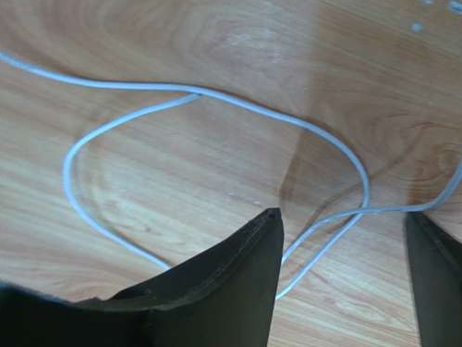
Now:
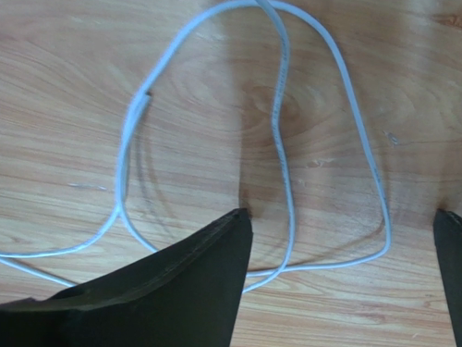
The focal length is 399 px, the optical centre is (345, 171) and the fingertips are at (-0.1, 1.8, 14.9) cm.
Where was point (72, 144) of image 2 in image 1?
[251, 161]
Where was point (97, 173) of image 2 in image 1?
[260, 190]
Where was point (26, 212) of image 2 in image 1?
[173, 208]
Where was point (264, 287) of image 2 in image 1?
[360, 315]
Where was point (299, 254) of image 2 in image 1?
[408, 293]
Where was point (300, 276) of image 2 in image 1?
[399, 312]
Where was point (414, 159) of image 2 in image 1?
out of view
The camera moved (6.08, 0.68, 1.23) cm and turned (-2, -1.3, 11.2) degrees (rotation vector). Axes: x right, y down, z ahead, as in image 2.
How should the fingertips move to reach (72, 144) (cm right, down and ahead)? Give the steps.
In image 1: (251, 161)
Lens distortion: small
With the camera's turn undone = (251, 161) rotated by (2, 1.3, -11.2) degrees = (259, 165)
Parallax in x = 259 − 72 = 187 px
Pixels from centre = 259 − 345 = -86 px
Depth = (focal length × move right − pixels from centre × move ahead) ÷ parallax = (399 × 6.08 − (-86) × 1.23) ÷ 187 = (2425.92 − (-105.78)) ÷ 187 = 2531.7 ÷ 187 = 13.5 cm
Right of the camera = (x − centre x) × depth ÷ focal length = (72 − 345) × 13.5 ÷ 399 = -9.2 cm
Down from the camera = (y − centre y) × depth ÷ focal length = (144 − 171) × 13.5 ÷ 399 = -0.9 cm
From the fingertips = (right, down, depth) − fingertips = (-9.2, -0.9, 13.5) − (-0.1, 1.8, 14.9) = (-9.1, -2.7, -1.4) cm
Between the fingers? no
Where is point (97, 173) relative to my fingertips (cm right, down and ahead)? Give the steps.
In image 1: (260, 190)
Lens distortion: small
With the camera's turn undone = (260, 190) rotated by (2, 1.3, -11.2) degrees = (273, 191)
Parallax in x = 273 − 97 = 176 px
Pixels from centre = 273 − 345 = -72 px
Depth = (focal length × move right − pixels from centre × move ahead) ÷ parallax = (399 × 6.08 − (-72) × 1.23) ÷ 176 = (2425.92 − (-88.56)) ÷ 176 = 2514.48 ÷ 176 = 14.3 cm
Right of the camera = (x − centre x) × depth ÷ focal length = (97 − 345) × 14.3 ÷ 399 = -8.9 cm
Down from the camera = (y − centre y) × depth ÷ focal length = (173 − 171) × 14.3 ÷ 399 = 0.1 cm
From the fingertips = (right, down, depth) − fingertips = (-8.9, 0.1, 14.3) − (-0.1, 1.8, 14.9) = (-8.8, -1.7, -0.6) cm
Between the fingers? no
